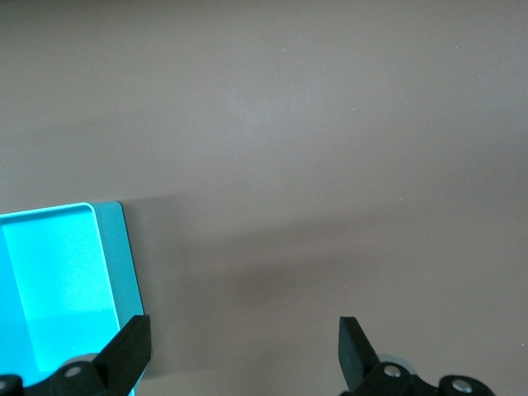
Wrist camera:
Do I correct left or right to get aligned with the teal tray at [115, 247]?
It's left for the teal tray at [115, 247].
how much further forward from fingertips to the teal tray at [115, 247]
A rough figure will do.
About 35cm.
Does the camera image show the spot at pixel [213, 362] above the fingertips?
No.
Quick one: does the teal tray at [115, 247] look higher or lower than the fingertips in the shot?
The teal tray at [115, 247] is higher in the shot.
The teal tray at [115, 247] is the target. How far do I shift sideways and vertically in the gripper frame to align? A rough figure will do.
The gripper should go 24cm left and 4cm down.
